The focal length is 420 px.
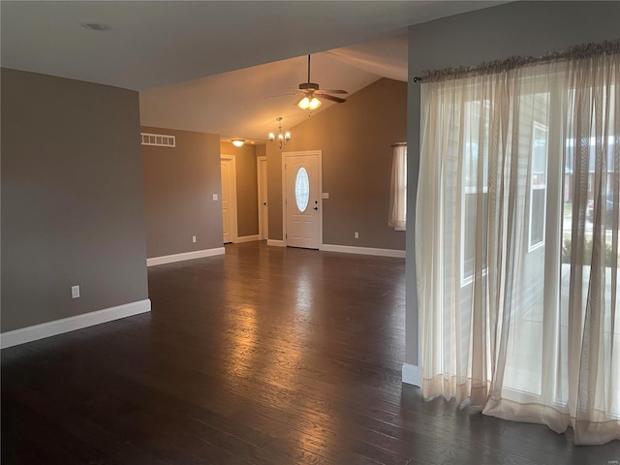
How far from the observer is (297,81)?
7082 millimetres

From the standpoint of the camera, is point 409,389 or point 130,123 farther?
point 130,123

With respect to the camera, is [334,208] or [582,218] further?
[334,208]

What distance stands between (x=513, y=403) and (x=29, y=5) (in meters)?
3.64

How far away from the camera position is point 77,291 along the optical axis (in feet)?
13.7

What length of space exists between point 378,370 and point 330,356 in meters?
0.43

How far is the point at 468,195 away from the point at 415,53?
102cm

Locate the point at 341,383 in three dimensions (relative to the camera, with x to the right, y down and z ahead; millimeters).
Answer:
(224, 1072, 2973)

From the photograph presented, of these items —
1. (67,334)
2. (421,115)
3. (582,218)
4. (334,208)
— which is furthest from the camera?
(334,208)

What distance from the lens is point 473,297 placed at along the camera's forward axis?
8.49 feet

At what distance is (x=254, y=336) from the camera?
3883 mm

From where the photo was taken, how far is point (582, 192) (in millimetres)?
2227

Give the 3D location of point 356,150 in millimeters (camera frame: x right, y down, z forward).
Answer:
(955, -1664, 8492)

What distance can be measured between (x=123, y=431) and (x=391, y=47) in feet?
12.6

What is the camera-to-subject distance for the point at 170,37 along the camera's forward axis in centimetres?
290

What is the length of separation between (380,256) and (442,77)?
5.83m

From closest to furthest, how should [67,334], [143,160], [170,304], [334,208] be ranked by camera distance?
[67,334] → [170,304] → [143,160] → [334,208]

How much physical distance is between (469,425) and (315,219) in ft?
23.2

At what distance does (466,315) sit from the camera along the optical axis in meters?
2.63

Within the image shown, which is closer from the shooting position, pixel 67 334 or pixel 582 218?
pixel 582 218

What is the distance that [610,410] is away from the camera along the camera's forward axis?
2.23 m

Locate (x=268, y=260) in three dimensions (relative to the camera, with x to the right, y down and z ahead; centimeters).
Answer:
(-79, 53, 804)

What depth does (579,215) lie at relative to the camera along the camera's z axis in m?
2.25
